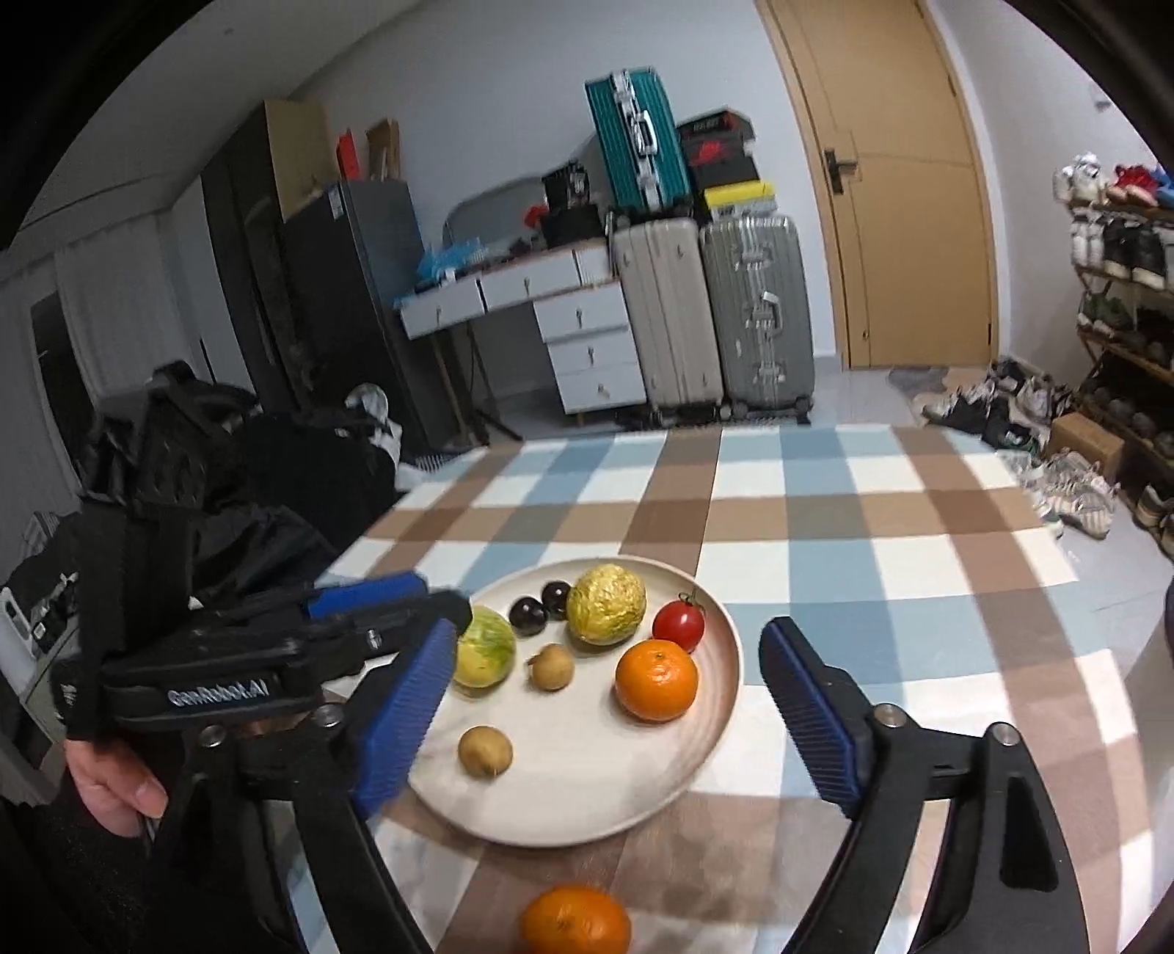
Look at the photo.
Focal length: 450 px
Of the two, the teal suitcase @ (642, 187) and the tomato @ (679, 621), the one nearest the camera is the tomato.
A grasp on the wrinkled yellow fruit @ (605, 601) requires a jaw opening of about 4 cm.
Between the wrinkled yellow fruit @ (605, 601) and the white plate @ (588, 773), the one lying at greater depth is the wrinkled yellow fruit.
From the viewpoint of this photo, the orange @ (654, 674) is 20 cm away.
